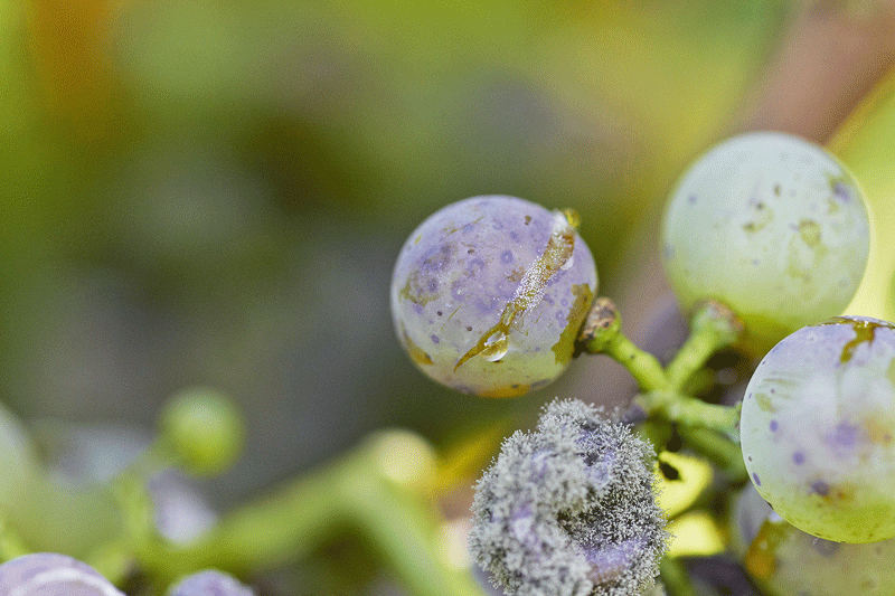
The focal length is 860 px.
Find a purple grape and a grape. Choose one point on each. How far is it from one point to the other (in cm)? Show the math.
Purple grape: at (492, 294), depth ≈ 5.3 cm
Grape: at (768, 235), depth ≈ 6.0 cm
Offset across the image ≈ 2.0 cm
Depth offset = 6.0 − 5.3 = 0.7 cm
Distance = √(offset across the image² + depth offset²) = √(2.0² + 0.7²) = 2.1 cm
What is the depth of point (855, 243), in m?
0.061
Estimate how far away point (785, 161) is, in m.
0.063
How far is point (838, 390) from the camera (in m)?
0.047
